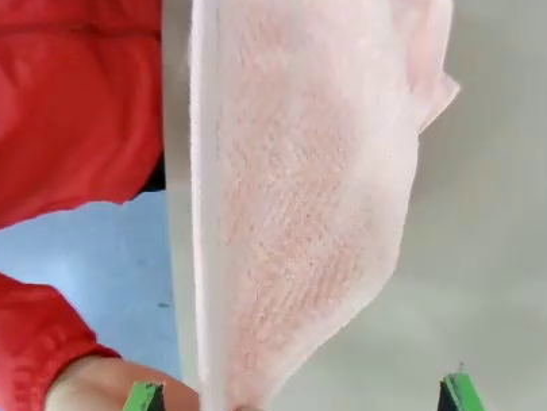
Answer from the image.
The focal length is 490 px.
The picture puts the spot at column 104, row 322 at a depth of 77.6 inches.
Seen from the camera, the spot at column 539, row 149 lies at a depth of 17.6 inches.
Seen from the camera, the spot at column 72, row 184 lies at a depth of 22.3 inches.
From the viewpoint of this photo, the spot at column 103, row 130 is 21.9 inches away.
